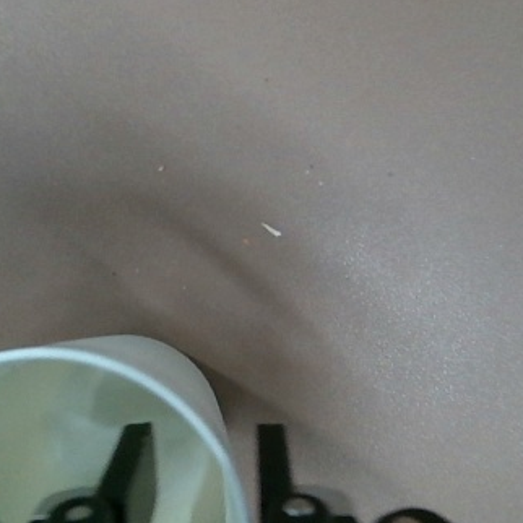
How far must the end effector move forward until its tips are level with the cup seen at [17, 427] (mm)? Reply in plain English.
In the gripper's forward direction, the gap from the tips to the cup seen at [17, 427] measures 10 mm.
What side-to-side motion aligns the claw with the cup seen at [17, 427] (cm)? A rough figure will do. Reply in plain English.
The left/right displacement of the cup seen at [17, 427] relative to the tool tip is 5 cm to the left.
